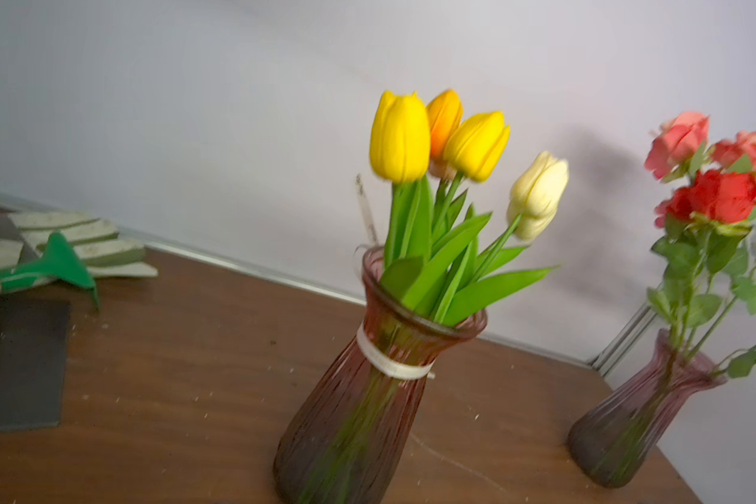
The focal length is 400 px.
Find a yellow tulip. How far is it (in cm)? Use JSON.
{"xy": [402, 138], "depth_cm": 21.5}
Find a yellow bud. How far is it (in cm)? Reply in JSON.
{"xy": [446, 110], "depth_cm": 27.4}
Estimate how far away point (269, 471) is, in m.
0.35
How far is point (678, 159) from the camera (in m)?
0.51
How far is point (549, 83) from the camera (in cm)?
57.7
